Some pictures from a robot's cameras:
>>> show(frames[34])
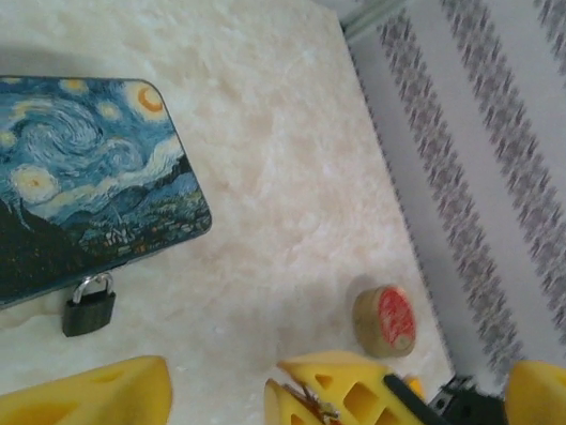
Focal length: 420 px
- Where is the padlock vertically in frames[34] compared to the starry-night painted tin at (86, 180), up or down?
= down
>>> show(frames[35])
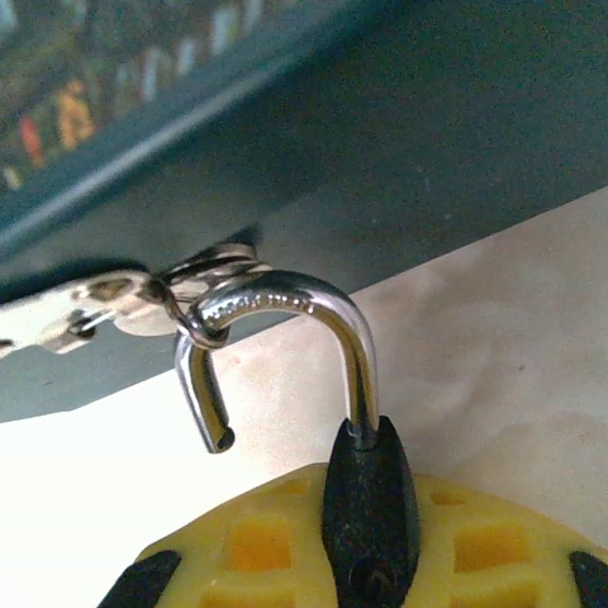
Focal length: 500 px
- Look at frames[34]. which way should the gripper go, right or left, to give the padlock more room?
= right
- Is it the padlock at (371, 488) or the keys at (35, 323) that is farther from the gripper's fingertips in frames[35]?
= keys
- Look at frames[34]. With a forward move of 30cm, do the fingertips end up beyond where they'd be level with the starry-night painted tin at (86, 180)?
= Yes
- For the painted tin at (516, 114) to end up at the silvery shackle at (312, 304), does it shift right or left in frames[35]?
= left
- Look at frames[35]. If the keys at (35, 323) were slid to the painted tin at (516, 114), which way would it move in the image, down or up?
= up
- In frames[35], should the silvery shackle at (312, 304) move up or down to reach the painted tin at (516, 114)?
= up
